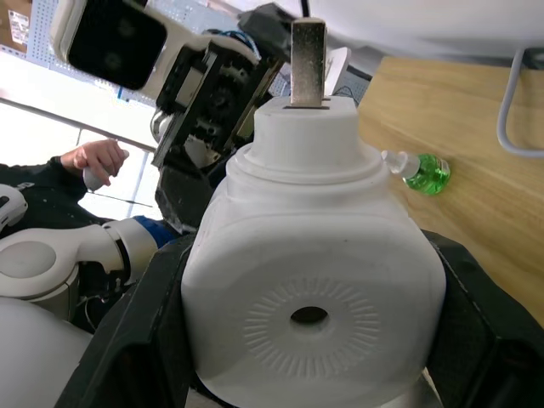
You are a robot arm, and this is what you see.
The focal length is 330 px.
Camera distance of the surface at (320,356) (inches)?
=> 3.0 in.
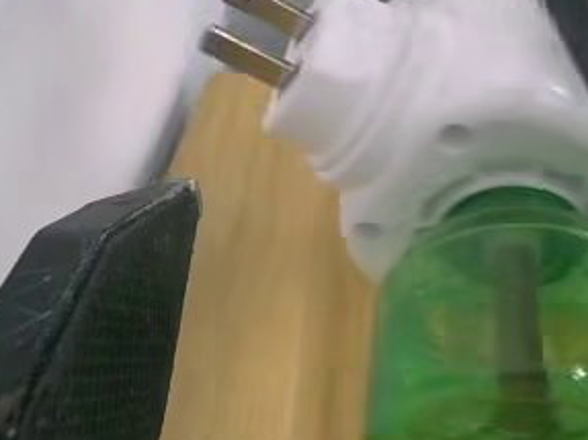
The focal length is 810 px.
Camera distance of the surface at (482,62) (inches)?
=> 4.7 in.
